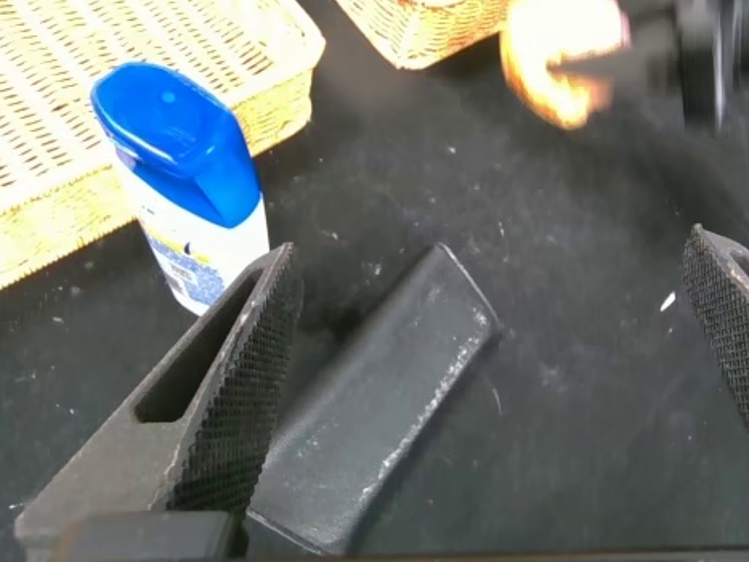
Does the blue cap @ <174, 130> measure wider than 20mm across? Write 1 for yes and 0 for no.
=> 1
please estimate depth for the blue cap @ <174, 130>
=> The blue cap @ <174, 130> sits about 16.3cm away.
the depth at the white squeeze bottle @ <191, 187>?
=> That's 17.0cm.
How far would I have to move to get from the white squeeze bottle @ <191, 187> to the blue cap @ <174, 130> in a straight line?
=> That's roughly 1.8cm.
